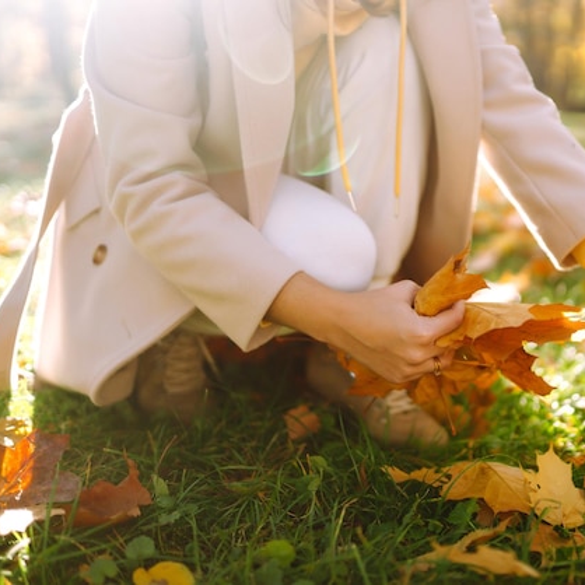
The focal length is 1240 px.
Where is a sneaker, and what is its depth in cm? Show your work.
Position in the image: (372, 409)
Opposite edges: (307, 364), (442, 445)
Size in pixels = sqrt((442 - 307)^2 + (445 - 364)^2) = 157 px
Real size: about 18.4 cm
Depth = focal length * real size / size in pixels = 1240 * 18.4 / 157 = 145.3 cm
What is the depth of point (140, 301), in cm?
137.3
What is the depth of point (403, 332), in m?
1.217
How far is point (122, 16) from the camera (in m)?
1.282
